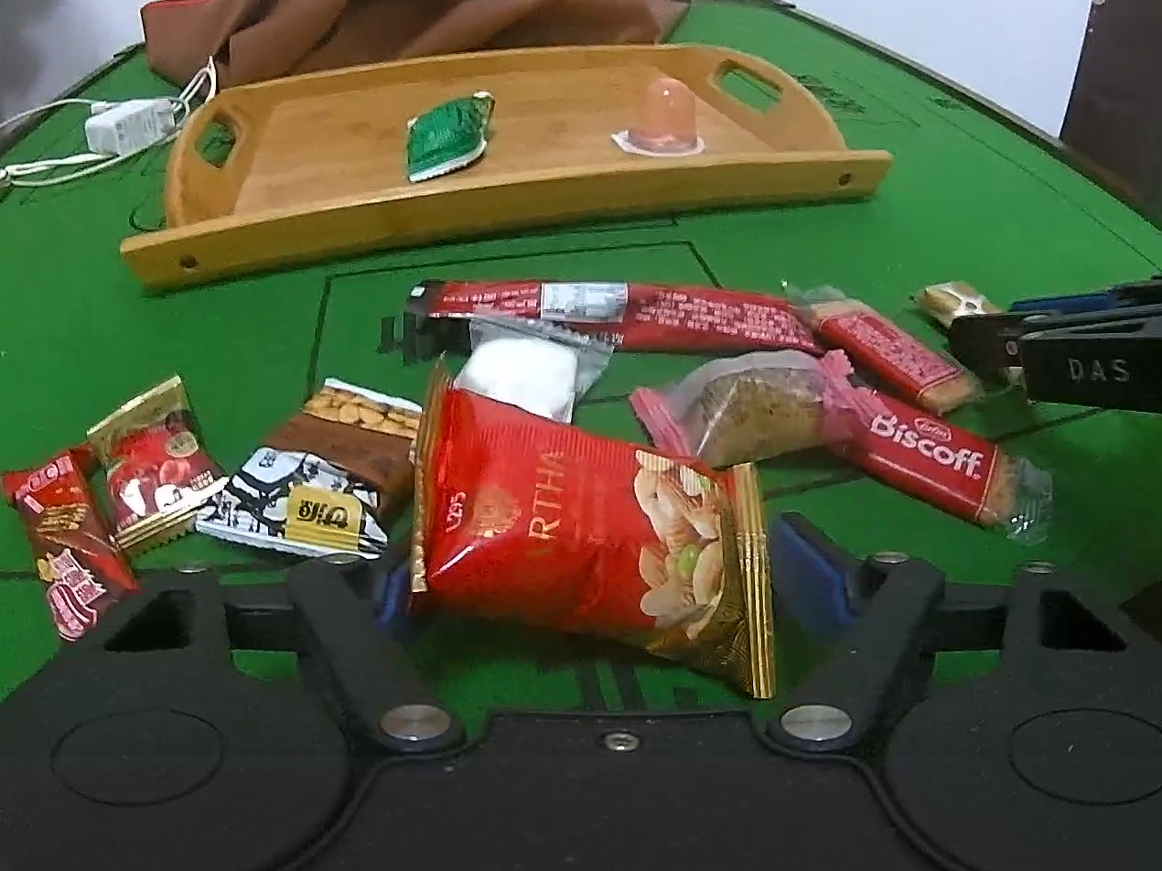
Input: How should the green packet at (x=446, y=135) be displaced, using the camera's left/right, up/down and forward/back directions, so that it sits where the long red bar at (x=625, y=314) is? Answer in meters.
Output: 0.088 right, 0.096 down and 0.090 back
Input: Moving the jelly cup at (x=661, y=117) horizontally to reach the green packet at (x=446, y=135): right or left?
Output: left
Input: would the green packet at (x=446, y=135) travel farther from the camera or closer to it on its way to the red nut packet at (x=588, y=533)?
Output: closer
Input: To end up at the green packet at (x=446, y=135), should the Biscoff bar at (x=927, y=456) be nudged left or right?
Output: left
